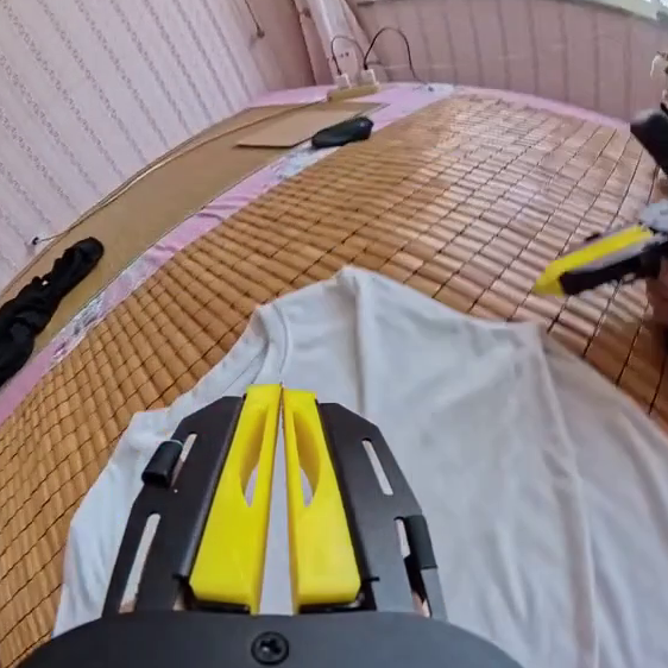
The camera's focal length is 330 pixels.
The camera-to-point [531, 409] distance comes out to 27 centimeters.
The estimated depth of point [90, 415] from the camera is 41 centimeters.
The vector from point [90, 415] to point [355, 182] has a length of 63 centimeters.
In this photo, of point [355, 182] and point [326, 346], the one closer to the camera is point [326, 346].
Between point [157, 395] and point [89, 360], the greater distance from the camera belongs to point [89, 360].
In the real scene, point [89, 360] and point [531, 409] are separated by 66 centimeters, point to point.
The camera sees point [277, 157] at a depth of 86 centimeters.
